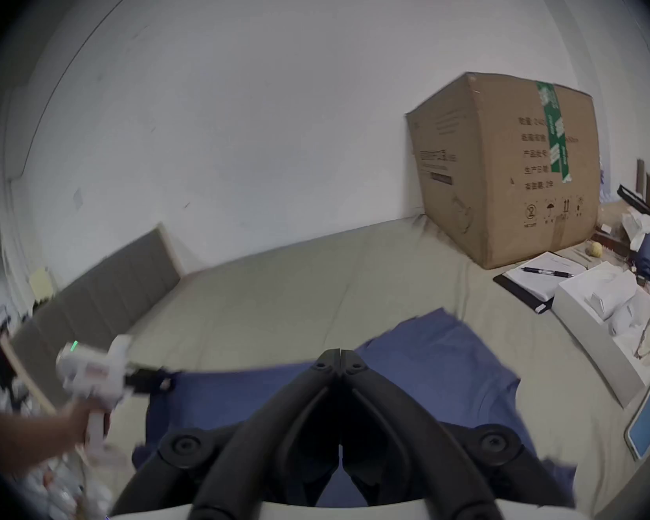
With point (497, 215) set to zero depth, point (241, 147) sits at fifty-six centimetres.
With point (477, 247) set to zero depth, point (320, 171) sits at forty-nine centimetres.
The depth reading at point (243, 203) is one hundred eleven centimetres.
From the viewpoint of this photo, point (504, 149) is thirty-six centimetres away.
